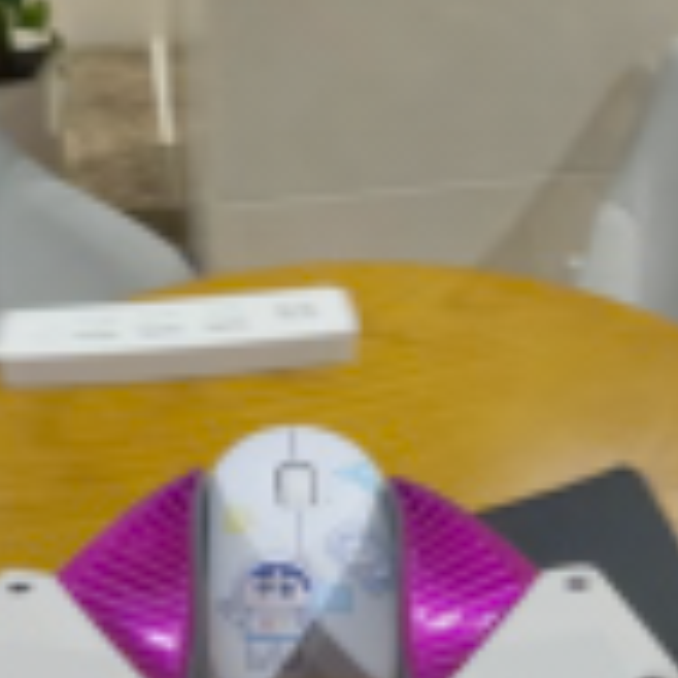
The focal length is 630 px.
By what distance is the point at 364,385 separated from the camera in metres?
0.413

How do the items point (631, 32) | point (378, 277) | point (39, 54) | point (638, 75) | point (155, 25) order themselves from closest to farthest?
point (378, 277)
point (631, 32)
point (638, 75)
point (39, 54)
point (155, 25)

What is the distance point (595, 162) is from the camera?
104.4cm

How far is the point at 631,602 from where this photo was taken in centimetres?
30.3

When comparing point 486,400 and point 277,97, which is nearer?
point 486,400

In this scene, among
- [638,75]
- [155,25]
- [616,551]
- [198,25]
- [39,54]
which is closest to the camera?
[616,551]

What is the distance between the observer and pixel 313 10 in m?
0.713

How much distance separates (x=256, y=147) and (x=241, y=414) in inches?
21.39

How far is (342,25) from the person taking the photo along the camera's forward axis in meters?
0.738

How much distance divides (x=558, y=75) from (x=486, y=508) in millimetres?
785

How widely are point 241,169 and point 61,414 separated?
560 mm

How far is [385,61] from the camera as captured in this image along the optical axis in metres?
0.795

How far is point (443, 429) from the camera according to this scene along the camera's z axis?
1.287 feet

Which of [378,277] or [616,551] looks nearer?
[616,551]

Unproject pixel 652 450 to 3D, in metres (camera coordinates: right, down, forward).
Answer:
(0.211, 0.082, 0.386)

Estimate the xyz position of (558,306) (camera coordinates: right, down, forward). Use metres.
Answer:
(0.176, -0.022, 0.486)

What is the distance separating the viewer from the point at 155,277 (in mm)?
662

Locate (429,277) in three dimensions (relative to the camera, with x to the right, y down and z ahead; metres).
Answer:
(0.072, -0.048, 0.499)

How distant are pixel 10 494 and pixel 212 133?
1.971 ft

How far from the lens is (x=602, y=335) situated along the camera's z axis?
1.528ft

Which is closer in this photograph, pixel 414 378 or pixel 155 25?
pixel 414 378

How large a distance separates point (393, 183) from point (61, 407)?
0.688 m

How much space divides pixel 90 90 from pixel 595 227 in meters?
2.548
